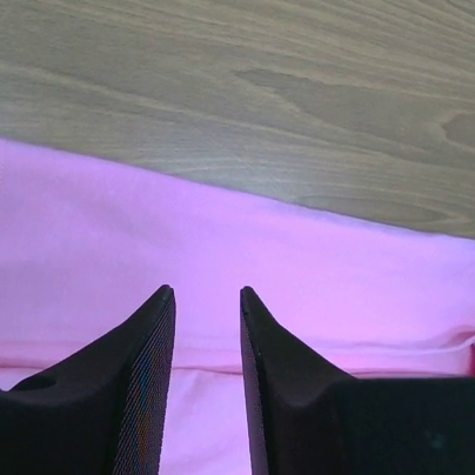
The gap between the jaw tips and the pink cloth at [54, 240] is about 11 centimetres.
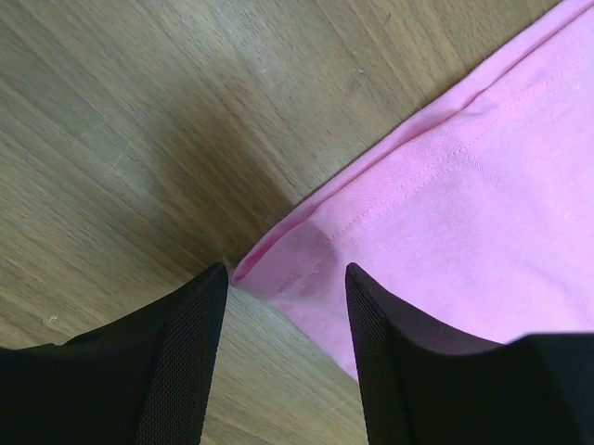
The gap between the jaw tips and the cloth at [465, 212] is about 9 centimetres.
